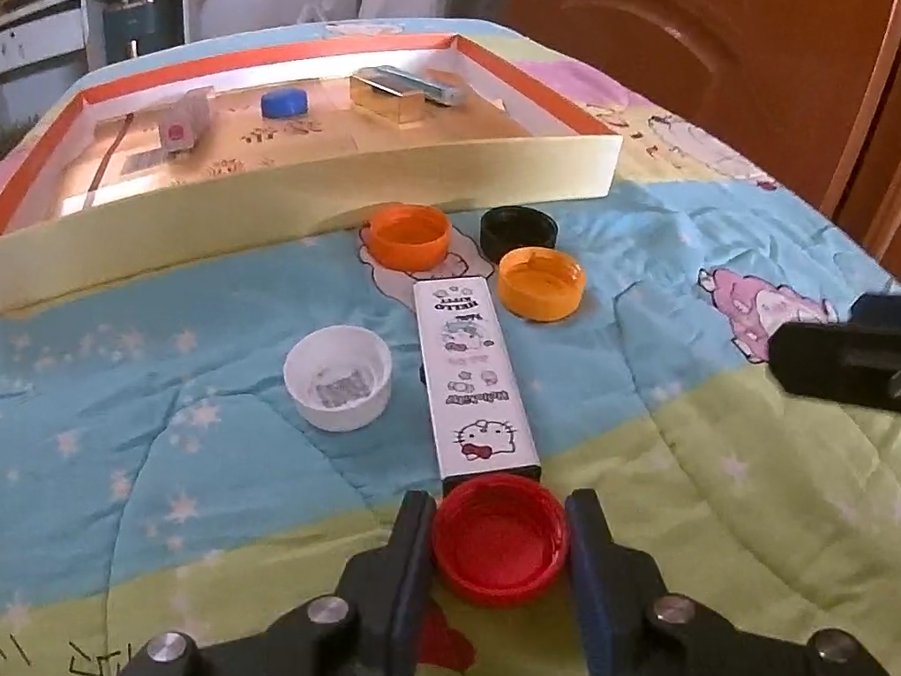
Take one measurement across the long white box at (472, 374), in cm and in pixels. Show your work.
Actual span ≈ 2.5 cm
Edges: (425, 382), (512, 368)
Apparent span = √((512 − 425)² + (382 − 368)²) = 88 px
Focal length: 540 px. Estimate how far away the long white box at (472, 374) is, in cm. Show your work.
Distance = focal length × actual span ÷ apparent span = 540 × 2.5 ÷ 88 = 15.3 cm
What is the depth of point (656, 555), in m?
0.13
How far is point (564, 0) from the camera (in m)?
0.83
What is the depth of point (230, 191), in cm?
17.6
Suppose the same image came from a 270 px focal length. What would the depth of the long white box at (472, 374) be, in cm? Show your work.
Distance = focal length × actual span ÷ apparent span = 270 × 2.5 ÷ 88 = 7.7 cm
